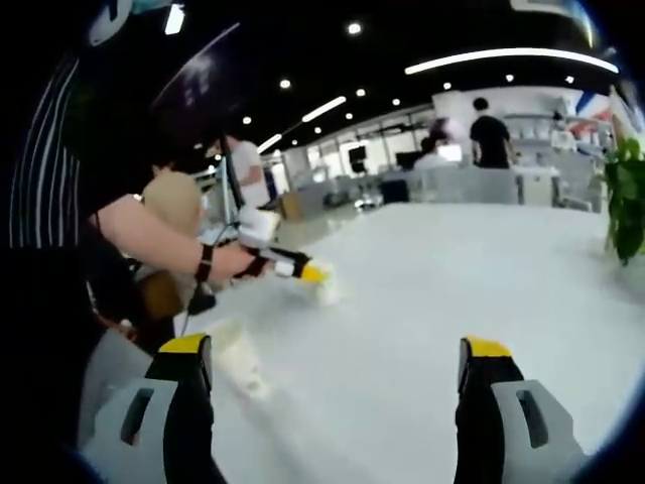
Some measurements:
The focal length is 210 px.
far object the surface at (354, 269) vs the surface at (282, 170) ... surface at (282, 170)
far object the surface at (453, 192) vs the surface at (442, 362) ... surface at (453, 192)
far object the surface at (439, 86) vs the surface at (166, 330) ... surface at (439, 86)
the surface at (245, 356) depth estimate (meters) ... 0.210
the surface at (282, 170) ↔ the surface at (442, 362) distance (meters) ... 5.599
